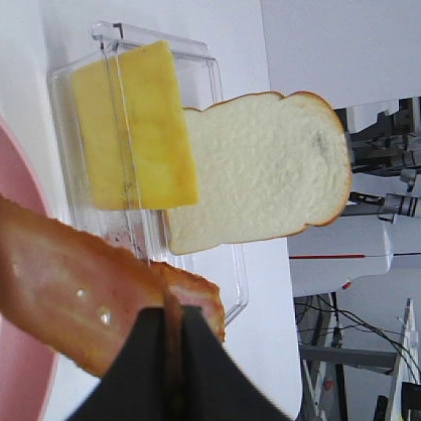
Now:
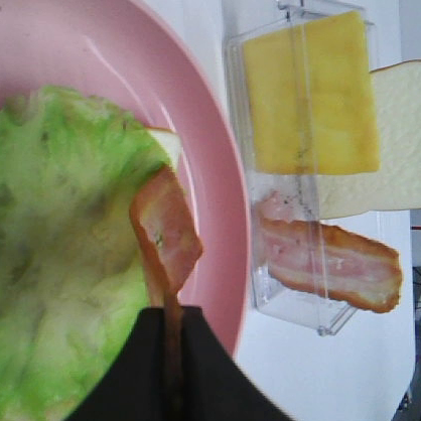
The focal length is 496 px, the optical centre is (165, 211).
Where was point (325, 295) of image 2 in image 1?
hidden
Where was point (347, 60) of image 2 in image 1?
[160, 92]
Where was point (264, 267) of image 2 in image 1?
hidden
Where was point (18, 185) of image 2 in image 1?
out of view
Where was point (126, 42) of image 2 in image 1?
out of view
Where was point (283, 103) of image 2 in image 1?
[106, 135]
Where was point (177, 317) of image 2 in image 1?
on the gripper
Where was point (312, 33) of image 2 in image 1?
[126, 64]
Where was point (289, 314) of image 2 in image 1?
hidden
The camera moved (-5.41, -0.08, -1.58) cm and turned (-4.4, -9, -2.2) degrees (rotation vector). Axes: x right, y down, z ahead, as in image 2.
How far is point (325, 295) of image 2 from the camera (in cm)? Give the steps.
In image 1: hidden, so can't triangulate
Depth by eye ≈ 28.6 cm
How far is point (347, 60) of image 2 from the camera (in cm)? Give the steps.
In image 1: (160, 92)
Lens distortion: small
With the camera's turn undone = (160, 92) rotated by (4.4, 9, 2.2) degrees = (245, 51)
Parallax in x = 245 - 347 = -102 px
Pixels from centre = 245 - 165 = 80 px
Depth = (focal length × move right - pixels from centre × move ahead) / parallax = (496 × (-5.41) - 80 × (-1.58)) / (-102) = (-2683.36 - (-126.4)) / (-102) = -2556.96 / (-102) = 25.1 cm
